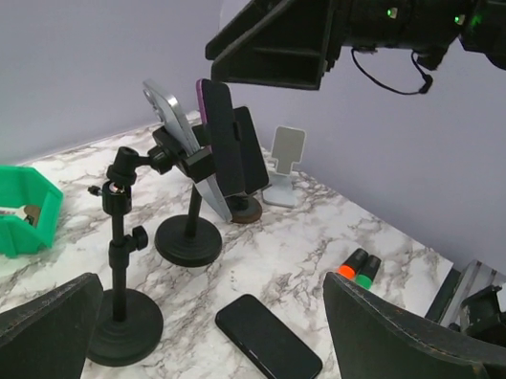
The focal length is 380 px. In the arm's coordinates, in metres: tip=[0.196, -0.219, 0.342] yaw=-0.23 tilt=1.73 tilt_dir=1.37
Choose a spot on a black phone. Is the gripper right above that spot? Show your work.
Black phone: at (281, 356)
Spot straight below the gripper: below the picture
Error right in the picture ≈ 0.138 m
Error up in the picture ≈ 0.170 m
Picture right, in the arm's axes = (cos(yaw), sin(yaw)) = (cos(-0.23), sin(-0.23)) = (0.974, -0.228)
Picture up, in the arm's axes = (-sin(yaw), cos(yaw)) = (0.228, 0.974)
Move = error right · picture right + error up · picture up = 0.138 · (0.974, -0.228) + 0.170 · (0.228, 0.974) = (0.173, 0.134) m
New position = tip + move = (0.196, -0.219) + (0.173, 0.134) = (0.369, -0.085) m
Length of the move = √(0.173² + 0.134²) = 0.219 m
Lined up (within 0.02 m)? 0.219 ≥ 0.02, so no
